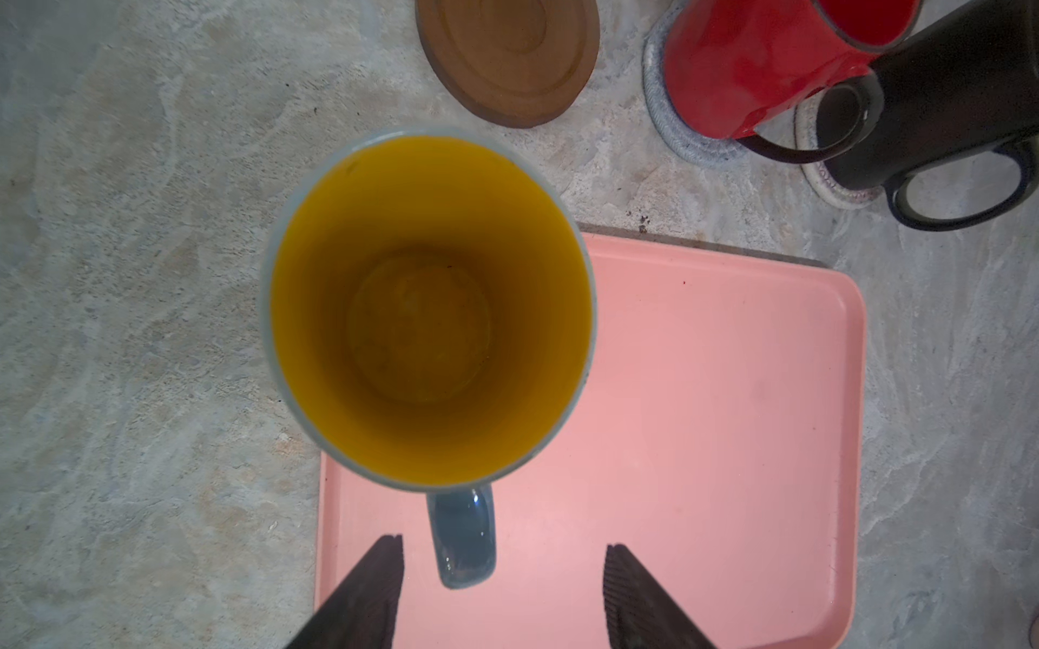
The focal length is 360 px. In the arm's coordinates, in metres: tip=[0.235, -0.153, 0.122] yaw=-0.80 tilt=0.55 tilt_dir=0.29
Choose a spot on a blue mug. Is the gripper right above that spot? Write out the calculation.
Blue mug: pixel (428, 314)
Where the gripper would land: (485, 530)
Error right in the picture: about -0.009 m
Error up in the picture: about 0.068 m
Picture right, in the arm's axes = (cos(yaw), sin(yaw)) = (cos(-0.80), sin(-0.80)) = (0.697, -0.717)
Picture up, in the arm's axes = (-sin(yaw), cos(yaw)) = (0.717, 0.697)
Move = error right * picture right + error up * picture up = -0.009 * (0.697, -0.717) + 0.068 * (0.717, 0.697) = (0.042, 0.054) m
New position = tip + move = (0.235, -0.153) + (0.042, 0.054) = (0.277, -0.099) m
Length of the move = sqrt(0.042^2 + 0.054^2) = 0.068 m
Lined up (within 0.02 m)? 0.068 >= 0.02, so no
